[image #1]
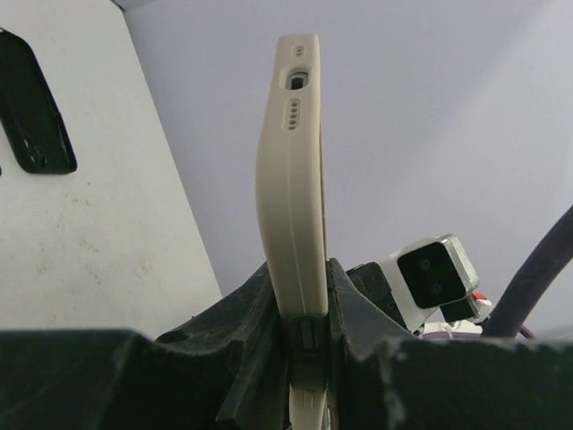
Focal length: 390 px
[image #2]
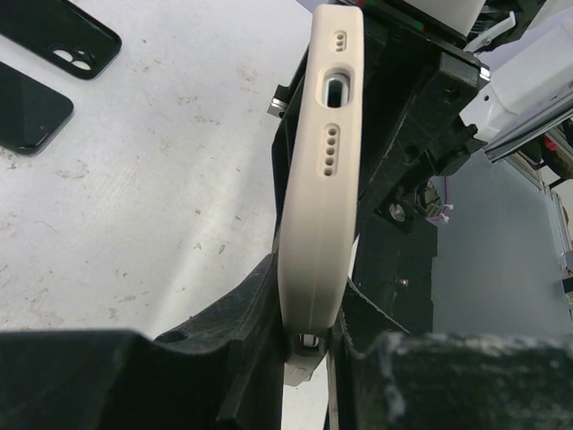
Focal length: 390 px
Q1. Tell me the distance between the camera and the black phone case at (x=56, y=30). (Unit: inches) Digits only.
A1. 15.8

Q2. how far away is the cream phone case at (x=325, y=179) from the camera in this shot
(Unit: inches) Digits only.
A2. 3.0

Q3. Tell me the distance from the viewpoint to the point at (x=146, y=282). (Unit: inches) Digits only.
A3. 13.4

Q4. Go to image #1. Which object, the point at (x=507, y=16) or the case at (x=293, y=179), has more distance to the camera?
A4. point at (x=507, y=16)

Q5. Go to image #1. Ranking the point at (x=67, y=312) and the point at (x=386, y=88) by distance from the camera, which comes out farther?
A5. point at (x=386, y=88)

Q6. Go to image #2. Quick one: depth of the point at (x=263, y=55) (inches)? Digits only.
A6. 22.2

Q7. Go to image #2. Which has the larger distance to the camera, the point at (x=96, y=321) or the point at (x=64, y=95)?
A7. point at (x=64, y=95)

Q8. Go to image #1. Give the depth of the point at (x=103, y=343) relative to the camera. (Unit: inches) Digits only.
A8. 1.4

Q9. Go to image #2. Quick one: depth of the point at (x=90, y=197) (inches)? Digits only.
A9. 13.8

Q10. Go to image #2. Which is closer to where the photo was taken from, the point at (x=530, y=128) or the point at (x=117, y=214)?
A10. point at (x=117, y=214)

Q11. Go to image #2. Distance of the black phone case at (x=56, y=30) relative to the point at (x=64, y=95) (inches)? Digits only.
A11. 2.9

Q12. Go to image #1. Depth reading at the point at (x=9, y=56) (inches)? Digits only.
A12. 16.3

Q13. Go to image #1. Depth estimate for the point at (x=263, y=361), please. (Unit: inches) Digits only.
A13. 3.1

